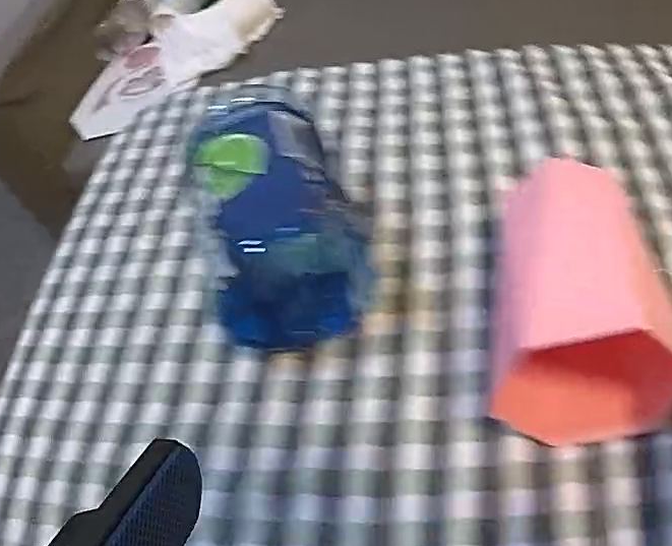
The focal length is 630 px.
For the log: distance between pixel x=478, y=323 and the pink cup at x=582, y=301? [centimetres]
About 7.6 cm.
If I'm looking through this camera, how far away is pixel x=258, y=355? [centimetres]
Looks like 26.6 cm.
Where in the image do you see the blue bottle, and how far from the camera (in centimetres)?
x=287, y=235, 22.0 cm
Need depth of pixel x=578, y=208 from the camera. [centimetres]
20.9 cm.
